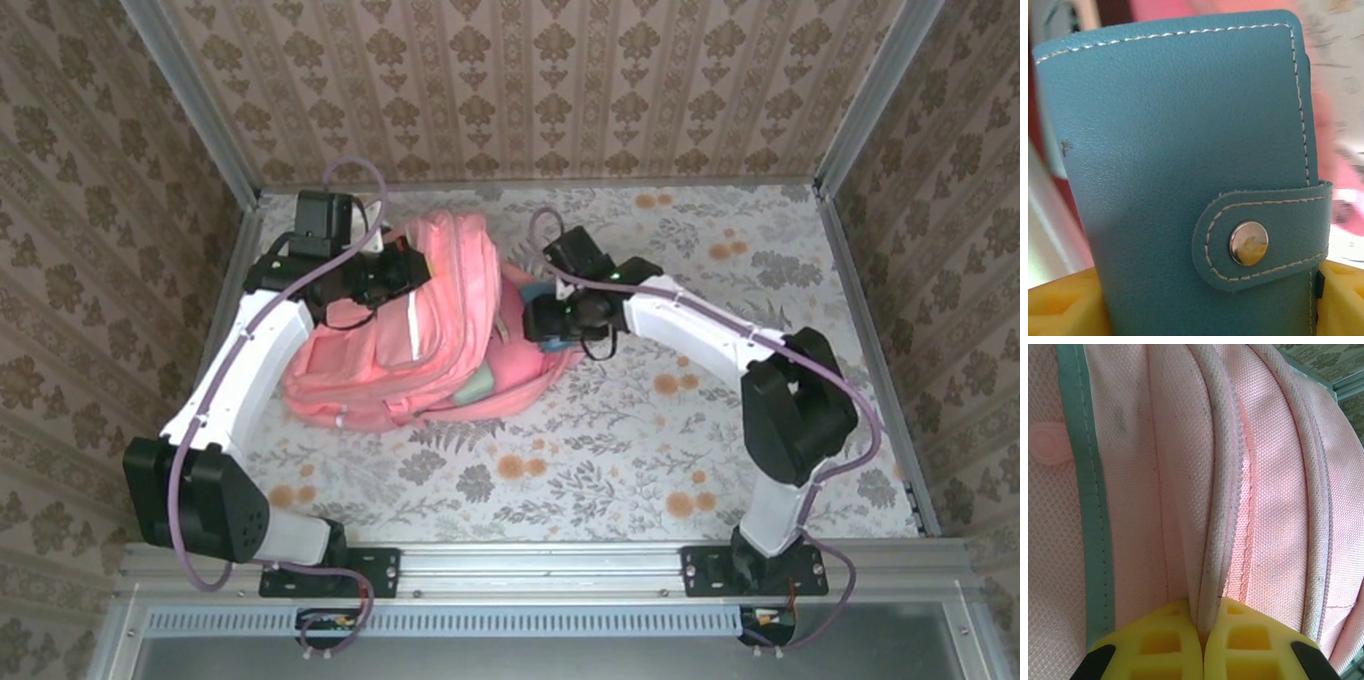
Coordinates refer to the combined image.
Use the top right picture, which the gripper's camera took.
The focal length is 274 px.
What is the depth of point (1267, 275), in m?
0.063
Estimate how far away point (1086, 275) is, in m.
0.078
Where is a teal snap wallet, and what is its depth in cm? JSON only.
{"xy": [1178, 140], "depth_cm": 5.8}
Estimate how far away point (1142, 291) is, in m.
0.061
